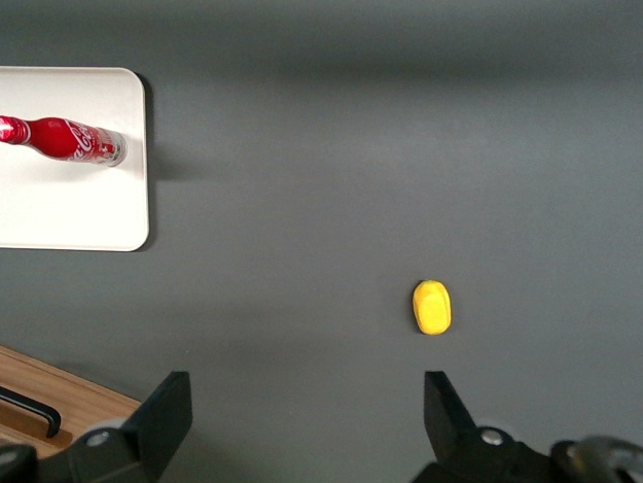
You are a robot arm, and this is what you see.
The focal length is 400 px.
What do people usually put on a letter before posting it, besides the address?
A postage stamp

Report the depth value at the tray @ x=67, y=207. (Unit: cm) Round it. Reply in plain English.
Maybe 61 centimetres.

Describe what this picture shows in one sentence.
A gripper is above a grey surface with a red bottle on a pale tray, a small yellow object, and part of a wooden item with a black handle.

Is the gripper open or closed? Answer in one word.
Open

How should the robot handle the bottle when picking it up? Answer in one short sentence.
Grip it gently around the middle so it doesn't slip or roll away.

